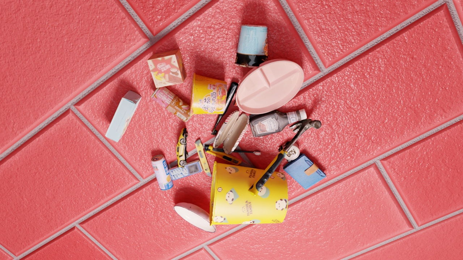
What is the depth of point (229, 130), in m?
1.12
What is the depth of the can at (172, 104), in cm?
113.2
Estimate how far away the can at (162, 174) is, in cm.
126.5
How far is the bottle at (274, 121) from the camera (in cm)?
115.1
